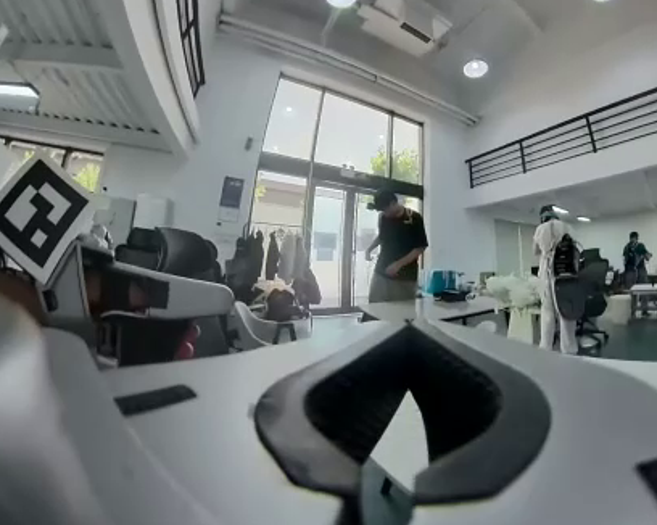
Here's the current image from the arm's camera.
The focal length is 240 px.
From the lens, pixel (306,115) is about 4.13 m away.
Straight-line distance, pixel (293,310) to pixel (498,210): 5.00 m.
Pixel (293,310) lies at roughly 4.01 m from the camera.
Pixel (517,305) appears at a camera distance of 0.51 m.
